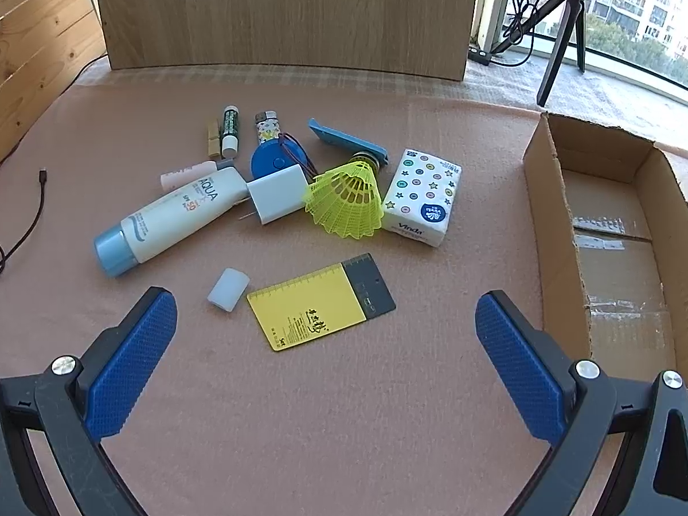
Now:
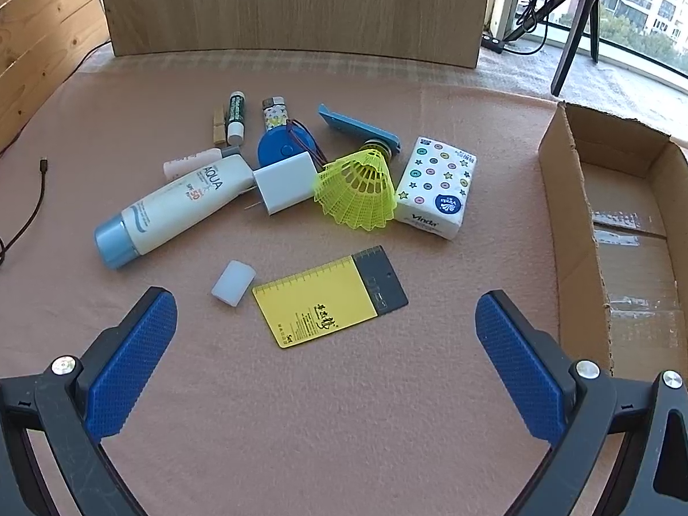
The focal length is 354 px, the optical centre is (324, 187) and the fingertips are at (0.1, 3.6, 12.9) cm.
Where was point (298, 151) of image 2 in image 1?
[290, 164]
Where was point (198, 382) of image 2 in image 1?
[192, 386]
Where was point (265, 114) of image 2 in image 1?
[258, 128]
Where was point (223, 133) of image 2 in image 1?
[218, 146]
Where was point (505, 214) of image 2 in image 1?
[490, 222]
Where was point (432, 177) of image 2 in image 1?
[418, 187]
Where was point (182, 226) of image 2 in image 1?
[179, 236]
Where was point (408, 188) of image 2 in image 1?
[395, 198]
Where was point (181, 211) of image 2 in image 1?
[178, 221]
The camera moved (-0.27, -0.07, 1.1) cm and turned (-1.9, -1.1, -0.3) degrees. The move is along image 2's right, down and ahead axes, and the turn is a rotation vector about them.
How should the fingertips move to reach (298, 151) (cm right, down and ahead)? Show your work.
Same point in image 1: (290, 164)
Lens distortion: small
Without the rotation = (290, 164) rotated by (1.9, 1.1, 0.3) degrees = (297, 152)
Disparity in x = 297 − 298 = -1 px, too small to triangulate
Depth ≈ 29.1 cm
Right of the camera = (x − centre x) × depth ÷ focal length = (298 − 324) × 29.1 ÷ 354 = -2.1 cm
Down from the camera = (y − centre y) × depth ÷ focal length = (151 − 187) × 29.1 ÷ 354 = -3.0 cm
Offset = (right, down, depth) − fingertips = (-2.1, -3.0, 29.1) − (0.1, 3.6, 12.9) = (-2.2, -6.6, 16.2) cm
Between the fingers? no
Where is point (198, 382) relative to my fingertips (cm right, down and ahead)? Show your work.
Same point in image 1: (192, 386)
Lens distortion: too large to triangulate
Depth ≈ 19.8 cm
Right of the camera ≈ -8.3 cm
Down from the camera ≈ 12.9 cm
Offset = (right, down, depth) − fingertips = (-8.3, 12.9, 19.8) − (0.1, 3.6, 12.9) = (-8.4, 9.3, 6.9) cm
Between the fingers? no
